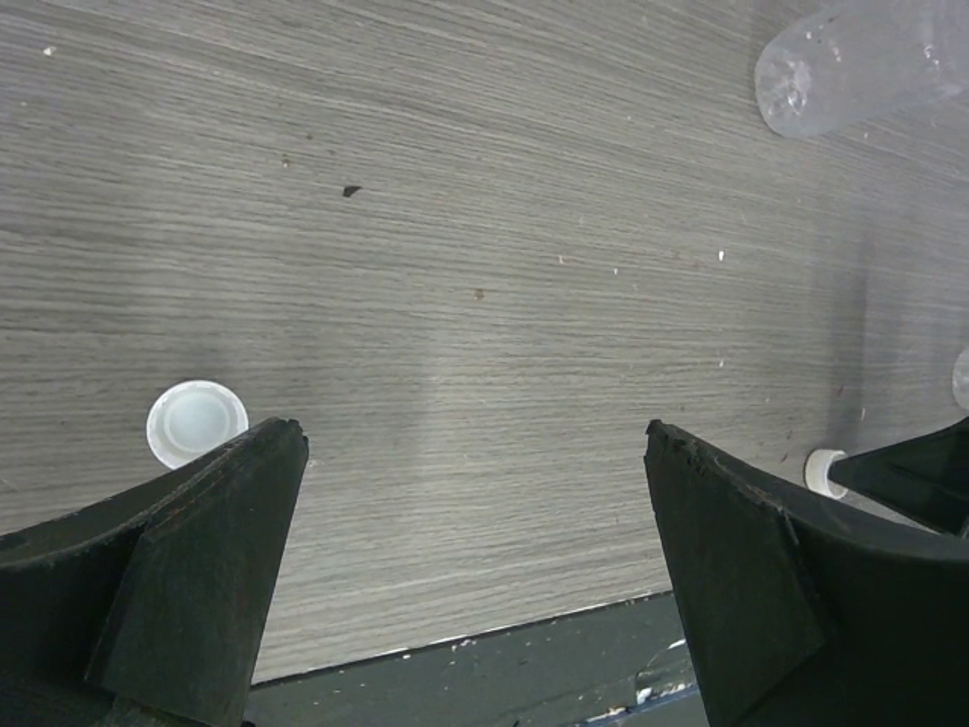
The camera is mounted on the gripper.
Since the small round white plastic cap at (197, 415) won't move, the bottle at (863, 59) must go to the left in the image to meet it.
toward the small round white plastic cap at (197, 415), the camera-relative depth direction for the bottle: closer
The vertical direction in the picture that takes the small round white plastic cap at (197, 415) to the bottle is up.
